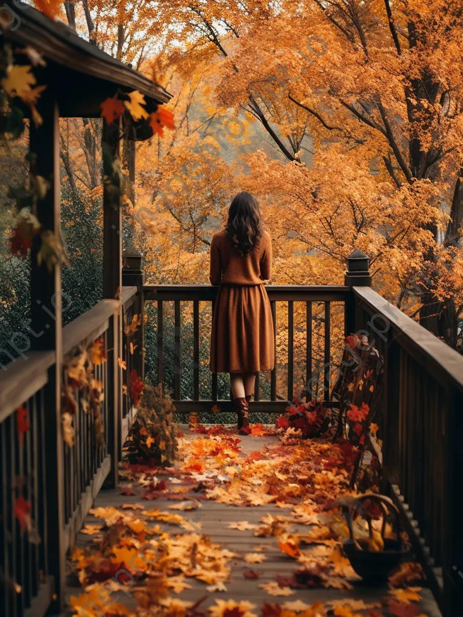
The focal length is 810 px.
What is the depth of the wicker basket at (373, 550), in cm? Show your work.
Endpoints: (374, 493), (374, 585)
Physical size ≈ 38.9 cm
Apparent size = 585 - 493 = 92 px
Distance from the camera = focal length · physical size / apparent size = 810 · 38.9 / 92 = 342.5 cm
